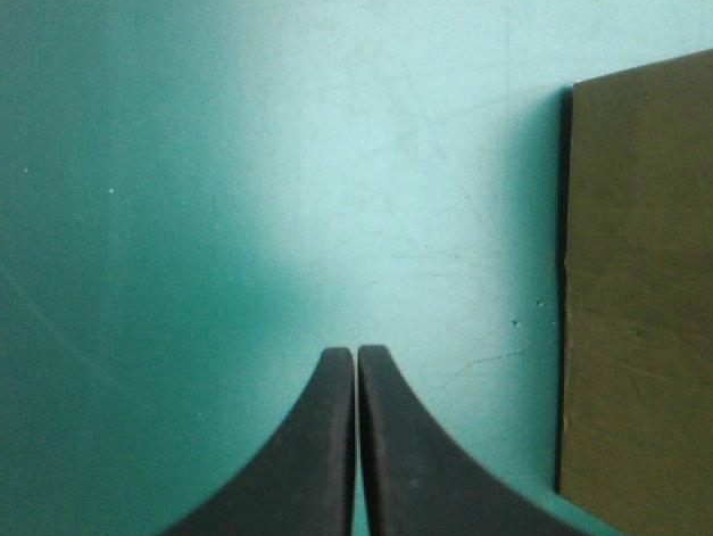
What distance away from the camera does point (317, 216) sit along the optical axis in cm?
22.6

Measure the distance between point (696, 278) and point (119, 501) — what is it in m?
0.220

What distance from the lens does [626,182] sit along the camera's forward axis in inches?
8.45

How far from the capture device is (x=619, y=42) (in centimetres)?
24.9

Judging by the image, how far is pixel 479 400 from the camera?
0.811ft

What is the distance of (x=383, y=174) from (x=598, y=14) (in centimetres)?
12.1

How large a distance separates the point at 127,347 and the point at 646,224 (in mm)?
197

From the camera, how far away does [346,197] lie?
0.228m

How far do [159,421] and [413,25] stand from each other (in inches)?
7.38

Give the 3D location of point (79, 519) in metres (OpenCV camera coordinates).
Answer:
(-0.104, 0.094, 0.216)

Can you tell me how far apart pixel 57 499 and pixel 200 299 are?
8.9 centimetres

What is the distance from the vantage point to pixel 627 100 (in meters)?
0.213

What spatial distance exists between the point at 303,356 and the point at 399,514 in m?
0.168

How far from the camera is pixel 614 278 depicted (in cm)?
22.4

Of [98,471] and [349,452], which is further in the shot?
[98,471]

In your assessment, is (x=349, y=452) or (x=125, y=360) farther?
(x=125, y=360)

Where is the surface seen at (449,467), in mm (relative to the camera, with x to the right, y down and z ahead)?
(12, 26, 75)

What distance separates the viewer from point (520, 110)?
242mm

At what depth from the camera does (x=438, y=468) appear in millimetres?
74

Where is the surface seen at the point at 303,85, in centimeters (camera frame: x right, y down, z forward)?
(-2.1, -7.3, 22.0)
